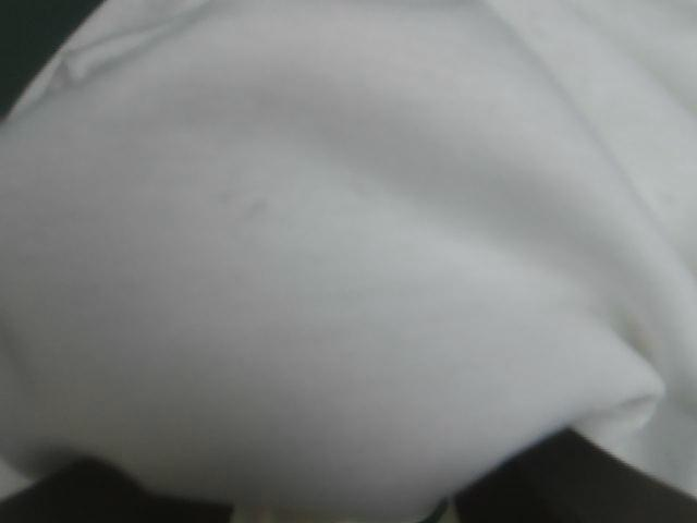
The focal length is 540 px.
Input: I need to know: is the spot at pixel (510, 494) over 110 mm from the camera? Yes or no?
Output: No.
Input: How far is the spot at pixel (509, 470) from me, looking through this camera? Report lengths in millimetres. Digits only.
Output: 75
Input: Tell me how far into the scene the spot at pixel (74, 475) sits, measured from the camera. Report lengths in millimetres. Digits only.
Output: 68
